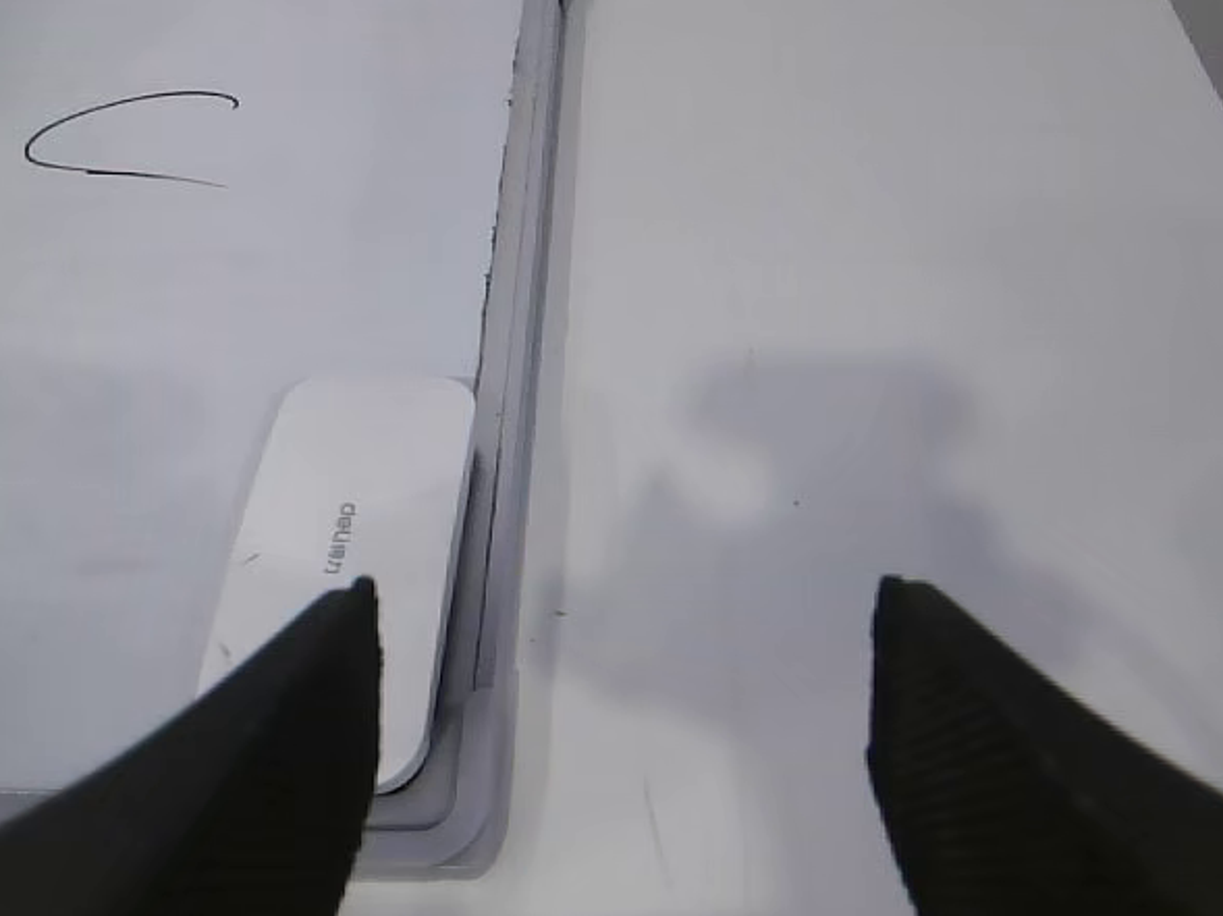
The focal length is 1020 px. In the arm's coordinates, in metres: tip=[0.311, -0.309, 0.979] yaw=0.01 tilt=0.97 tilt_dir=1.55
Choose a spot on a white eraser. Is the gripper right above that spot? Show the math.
White eraser: pixel (362, 476)
Where the gripper would land: (589, 888)
Error right in the image ≈ -0.069 m
Error up in the image ≈ 0.110 m
Image right, in the arm's axes = (cos(yaw), sin(yaw)) = (cos(0.01), sin(0.01)) = (1.000, 0.010)
Image up, in the arm's axes = (-sin(yaw), cos(yaw)) = (-0.010, 1.000)
Move = error right × image right + error up × image up = -0.069 × (1.000, 0.010) + 0.110 × (-0.010, 1.000) = (-0.070, 0.109) m
Target = tip + move = (0.311, -0.309) + (-0.070, 0.109) = (0.241, -0.200) m
Length of the move = √((-0.070)² + 0.109²) = 0.130 m
Lined up (within 0.02 m)? 0.130 ≥ 0.02, so no
